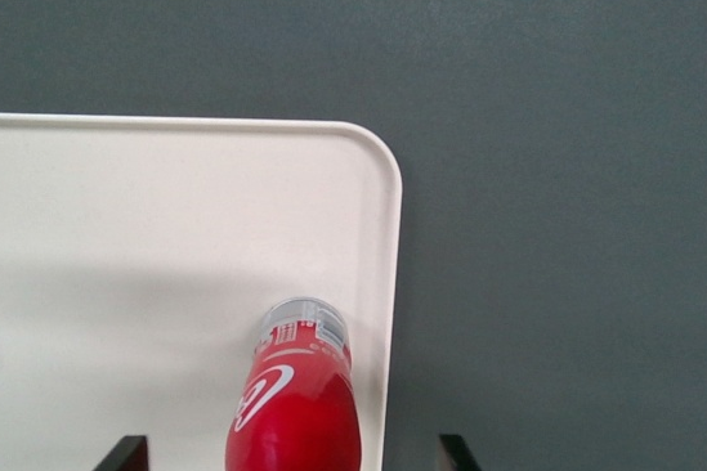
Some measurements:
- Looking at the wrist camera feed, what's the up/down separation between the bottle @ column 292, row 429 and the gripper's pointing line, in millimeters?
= up by 7
